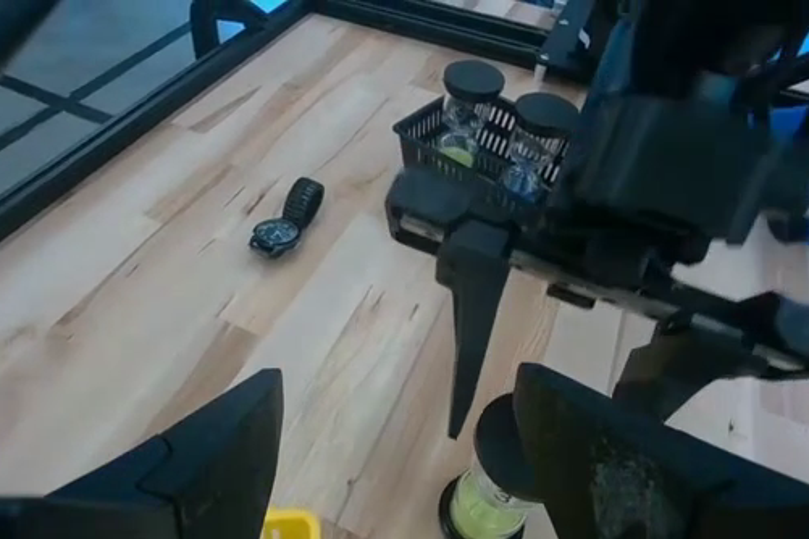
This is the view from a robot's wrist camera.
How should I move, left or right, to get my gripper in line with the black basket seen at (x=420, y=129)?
Right

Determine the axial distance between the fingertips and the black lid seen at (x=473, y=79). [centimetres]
32.7 cm

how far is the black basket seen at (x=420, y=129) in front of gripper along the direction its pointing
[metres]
0.370 m

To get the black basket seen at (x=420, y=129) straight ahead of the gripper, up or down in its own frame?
Up

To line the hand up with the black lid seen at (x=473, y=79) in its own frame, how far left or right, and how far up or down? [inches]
Right by 3.0 in, up by 2.9 in

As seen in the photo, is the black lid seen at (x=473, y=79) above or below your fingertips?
Above

